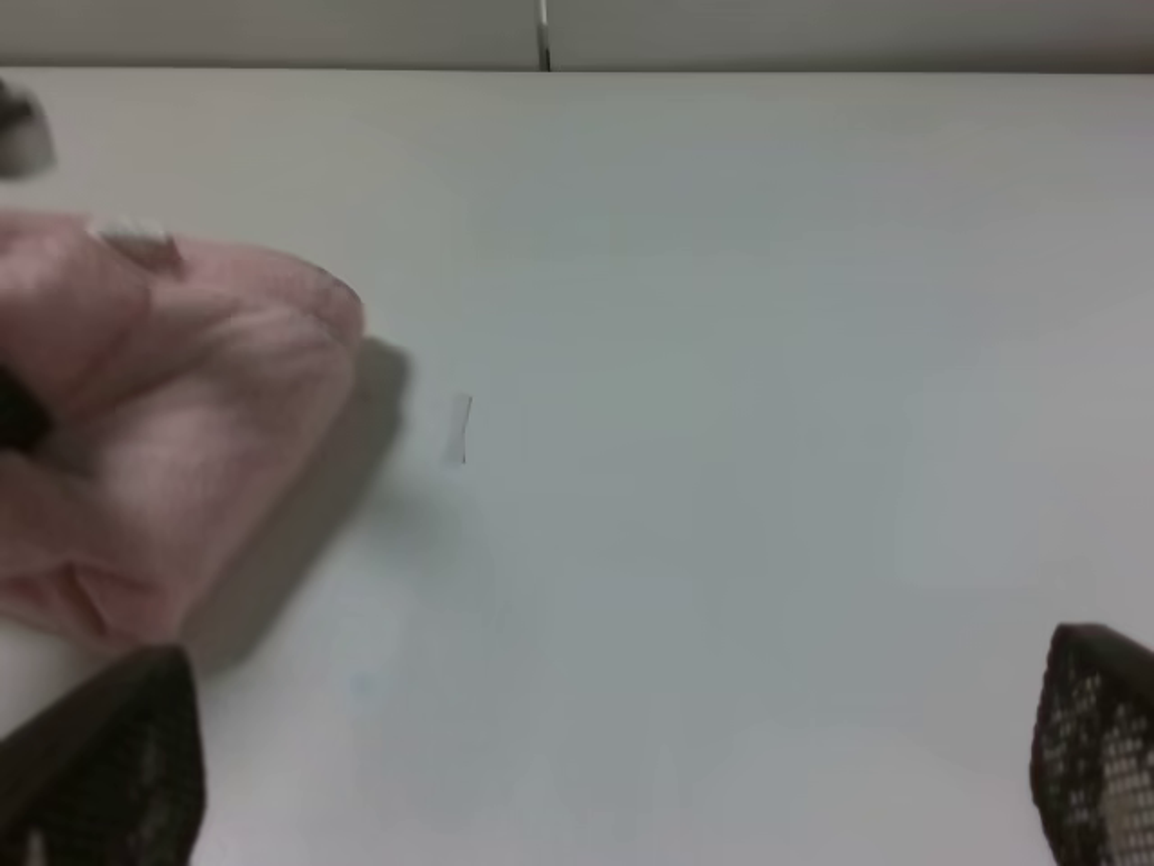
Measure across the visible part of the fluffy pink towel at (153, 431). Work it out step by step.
Physical size ~ 17.1 cm
Opposite edges: (116, 649), (186, 240)
Size in the image = sqrt((186 - 116)**2 + (649 - 240)**2) = 415 px
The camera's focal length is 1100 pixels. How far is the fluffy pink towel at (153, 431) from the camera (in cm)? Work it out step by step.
Distance = focal length * physical size / size in the image = 1100 * 17.1 / 415 = 45.3 cm
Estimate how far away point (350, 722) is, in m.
0.407
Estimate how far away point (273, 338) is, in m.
0.443
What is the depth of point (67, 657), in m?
0.430
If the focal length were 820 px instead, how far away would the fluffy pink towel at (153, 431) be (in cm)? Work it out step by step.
Distance = focal length * physical size / size in the image = 820 * 17.1 / 415 = 33.8 cm
